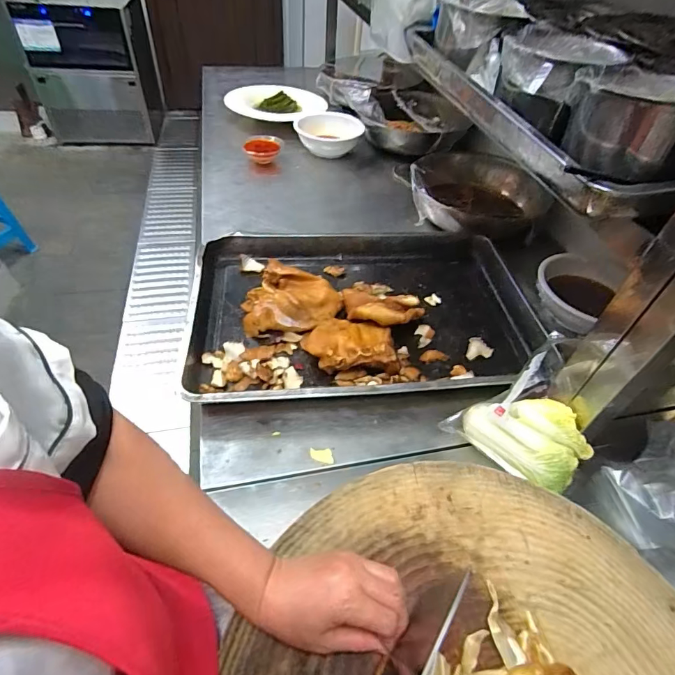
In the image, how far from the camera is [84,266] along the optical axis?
2.240 meters

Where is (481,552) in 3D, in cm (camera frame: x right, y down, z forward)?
(14.9, 22.2, 43.3)

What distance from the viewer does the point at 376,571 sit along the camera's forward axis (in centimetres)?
36.4

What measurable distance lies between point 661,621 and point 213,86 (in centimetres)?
175.8

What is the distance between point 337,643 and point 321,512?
11.9 centimetres

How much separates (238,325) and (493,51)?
23.13 inches

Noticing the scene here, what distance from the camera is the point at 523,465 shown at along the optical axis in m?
0.532

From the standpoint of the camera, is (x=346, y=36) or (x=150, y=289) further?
(x=150, y=289)

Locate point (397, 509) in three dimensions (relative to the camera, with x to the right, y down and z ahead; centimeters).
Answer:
(6.6, 18.7, 45.7)

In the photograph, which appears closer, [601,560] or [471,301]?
[601,560]

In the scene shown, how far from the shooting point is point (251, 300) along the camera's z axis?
2.405 ft

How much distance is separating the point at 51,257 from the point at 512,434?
253.4 centimetres

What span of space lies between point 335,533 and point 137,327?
169.8cm

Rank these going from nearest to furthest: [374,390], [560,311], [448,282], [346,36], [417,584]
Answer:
[417,584]
[374,390]
[560,311]
[448,282]
[346,36]

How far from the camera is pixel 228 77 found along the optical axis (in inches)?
63.86

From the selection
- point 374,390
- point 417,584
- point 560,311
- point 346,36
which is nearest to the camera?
point 417,584

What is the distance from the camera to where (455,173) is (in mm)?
1042

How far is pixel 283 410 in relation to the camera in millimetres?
631

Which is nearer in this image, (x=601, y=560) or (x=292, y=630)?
(x=292, y=630)

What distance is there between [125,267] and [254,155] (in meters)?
1.436

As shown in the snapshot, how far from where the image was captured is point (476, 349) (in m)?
0.714

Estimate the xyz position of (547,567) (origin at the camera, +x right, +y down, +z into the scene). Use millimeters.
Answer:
(213, 234, 426)

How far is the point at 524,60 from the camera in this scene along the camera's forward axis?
499mm
